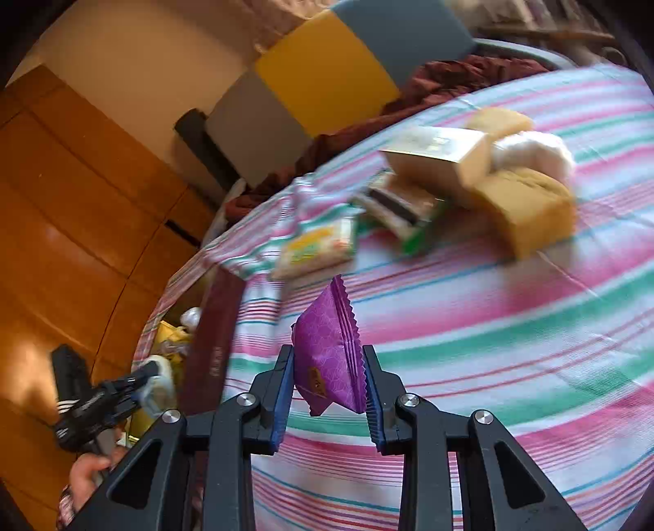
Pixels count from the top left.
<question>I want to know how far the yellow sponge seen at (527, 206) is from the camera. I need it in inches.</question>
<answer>4 inches.</answer>
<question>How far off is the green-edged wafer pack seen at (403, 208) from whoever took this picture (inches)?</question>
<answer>8 inches.</answer>
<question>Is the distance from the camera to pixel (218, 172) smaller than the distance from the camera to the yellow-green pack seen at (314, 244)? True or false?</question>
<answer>False.</answer>
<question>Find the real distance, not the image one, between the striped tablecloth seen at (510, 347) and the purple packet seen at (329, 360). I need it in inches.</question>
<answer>4 inches.</answer>
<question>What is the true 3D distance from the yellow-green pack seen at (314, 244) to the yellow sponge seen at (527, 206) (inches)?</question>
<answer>7 inches.</answer>
